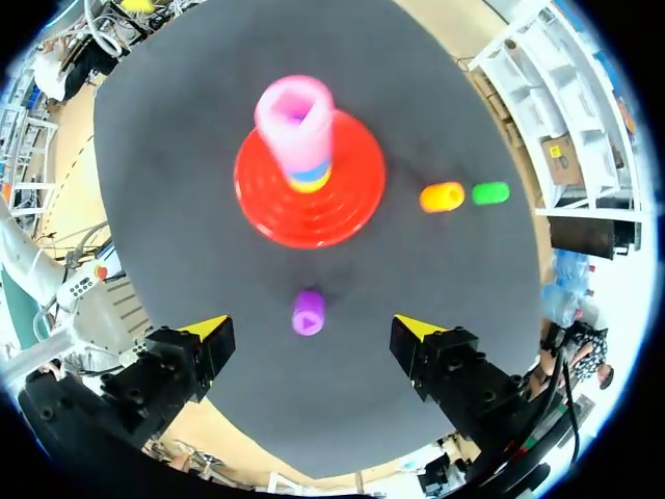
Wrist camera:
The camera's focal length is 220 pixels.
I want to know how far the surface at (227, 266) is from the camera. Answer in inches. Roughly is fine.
10 inches
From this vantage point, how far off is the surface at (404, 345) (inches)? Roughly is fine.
3 inches
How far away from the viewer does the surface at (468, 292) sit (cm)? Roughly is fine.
26 centimeters
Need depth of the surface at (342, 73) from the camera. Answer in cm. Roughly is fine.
23 centimeters
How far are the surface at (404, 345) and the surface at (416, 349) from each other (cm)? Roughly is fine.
1 centimeter
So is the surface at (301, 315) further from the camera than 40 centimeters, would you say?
No
